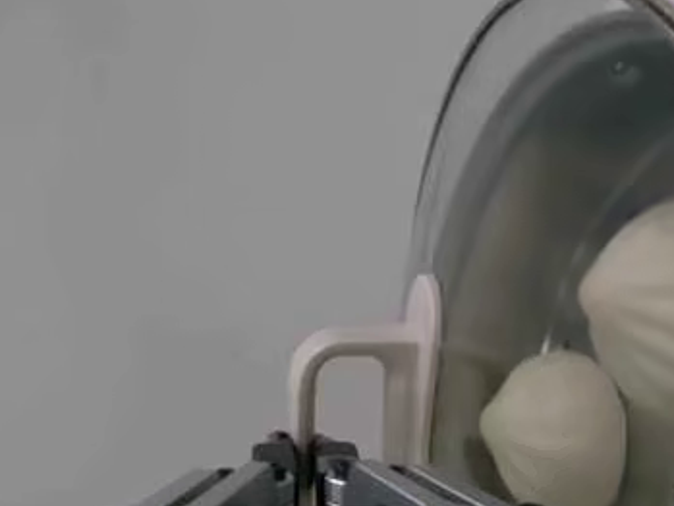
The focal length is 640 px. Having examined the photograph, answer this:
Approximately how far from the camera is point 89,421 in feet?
1.790

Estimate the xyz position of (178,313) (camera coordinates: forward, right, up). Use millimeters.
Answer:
(541, -139, -53)

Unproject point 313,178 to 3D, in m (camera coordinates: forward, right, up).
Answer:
(0.537, -0.021, 0.061)

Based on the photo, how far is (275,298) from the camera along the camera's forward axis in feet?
1.796

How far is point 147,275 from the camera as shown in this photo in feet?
1.753

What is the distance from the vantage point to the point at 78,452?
0.548m

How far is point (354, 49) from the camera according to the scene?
0.526 metres

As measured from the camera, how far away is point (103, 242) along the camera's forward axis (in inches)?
20.74

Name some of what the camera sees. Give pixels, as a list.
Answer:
- round glass lid [514, 170]

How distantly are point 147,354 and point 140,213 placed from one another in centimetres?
12.4

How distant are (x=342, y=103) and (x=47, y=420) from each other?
0.380 metres

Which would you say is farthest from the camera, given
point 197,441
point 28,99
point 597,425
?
point 197,441

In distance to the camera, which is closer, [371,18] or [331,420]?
[371,18]

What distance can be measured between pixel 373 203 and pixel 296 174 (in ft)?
0.227

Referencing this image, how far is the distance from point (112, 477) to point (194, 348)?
148 mm

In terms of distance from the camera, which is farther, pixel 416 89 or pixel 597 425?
pixel 416 89

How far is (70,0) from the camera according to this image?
0.500 m

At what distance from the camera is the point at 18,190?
514mm
